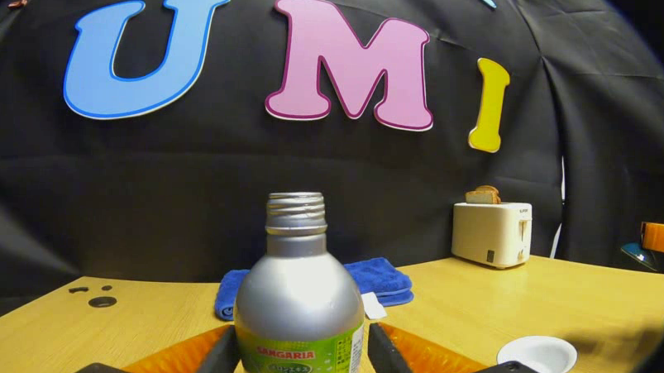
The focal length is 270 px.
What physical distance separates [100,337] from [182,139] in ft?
1.028

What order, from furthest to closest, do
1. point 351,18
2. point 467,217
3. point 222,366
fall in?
point 467,217
point 351,18
point 222,366

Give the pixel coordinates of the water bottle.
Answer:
(298, 334)

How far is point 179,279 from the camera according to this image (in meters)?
0.347

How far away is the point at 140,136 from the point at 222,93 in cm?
14.0

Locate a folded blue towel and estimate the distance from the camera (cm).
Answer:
(387,280), 34.6 cm

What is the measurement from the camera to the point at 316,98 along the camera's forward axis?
0.379m

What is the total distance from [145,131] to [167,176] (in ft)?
0.274

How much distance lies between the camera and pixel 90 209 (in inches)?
11.02

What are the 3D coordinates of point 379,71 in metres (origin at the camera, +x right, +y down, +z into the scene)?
(0.085, -0.224, 0.412)

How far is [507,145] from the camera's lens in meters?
0.550

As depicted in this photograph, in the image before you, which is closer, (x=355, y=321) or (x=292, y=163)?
(x=355, y=321)

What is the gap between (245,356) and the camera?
0.099 meters

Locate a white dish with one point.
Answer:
(537,356)

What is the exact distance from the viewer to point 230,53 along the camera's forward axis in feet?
1.074

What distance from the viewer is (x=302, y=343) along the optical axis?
0.294 ft

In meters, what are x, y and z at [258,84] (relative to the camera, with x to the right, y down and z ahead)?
(-0.102, -0.170, 0.348)

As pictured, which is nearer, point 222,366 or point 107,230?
point 222,366

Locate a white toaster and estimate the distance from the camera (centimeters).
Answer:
(491, 233), 47.1 centimeters

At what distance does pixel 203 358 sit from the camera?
0.272 feet

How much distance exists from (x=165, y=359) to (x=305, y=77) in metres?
0.404
